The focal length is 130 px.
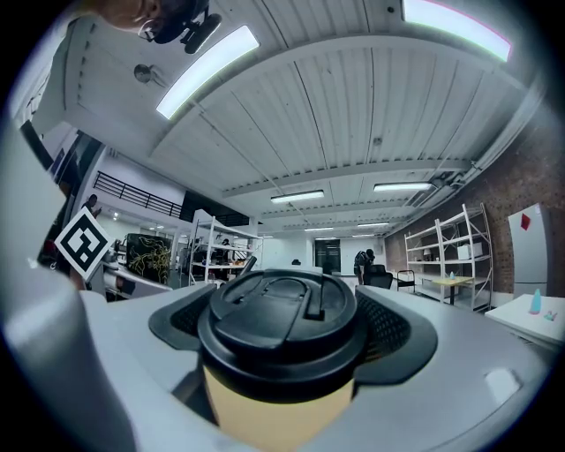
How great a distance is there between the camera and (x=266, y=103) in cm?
115.1

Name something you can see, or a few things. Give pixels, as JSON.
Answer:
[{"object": "lid", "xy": [283, 322]}]

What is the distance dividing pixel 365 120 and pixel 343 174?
93.7 centimetres

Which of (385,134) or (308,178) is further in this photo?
(308,178)

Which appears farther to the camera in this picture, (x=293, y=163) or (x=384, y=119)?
(x=293, y=163)

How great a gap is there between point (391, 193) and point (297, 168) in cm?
255.9

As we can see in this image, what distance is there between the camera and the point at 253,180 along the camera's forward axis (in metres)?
2.678

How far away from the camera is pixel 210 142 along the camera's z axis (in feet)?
5.400

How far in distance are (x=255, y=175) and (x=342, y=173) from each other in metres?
1.634

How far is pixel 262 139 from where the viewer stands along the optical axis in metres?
1.670

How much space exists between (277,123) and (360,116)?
1.009 metres

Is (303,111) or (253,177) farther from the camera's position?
(253,177)

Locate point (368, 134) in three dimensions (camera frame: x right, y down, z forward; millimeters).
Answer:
(1103, -1215, 1408)

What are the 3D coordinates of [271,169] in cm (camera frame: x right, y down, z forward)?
(-27.1, -102.5, 230.8)

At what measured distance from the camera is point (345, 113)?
1.185 m

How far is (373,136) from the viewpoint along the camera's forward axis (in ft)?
4.641

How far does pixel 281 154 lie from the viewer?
1.942 m

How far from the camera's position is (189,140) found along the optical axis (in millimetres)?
1551
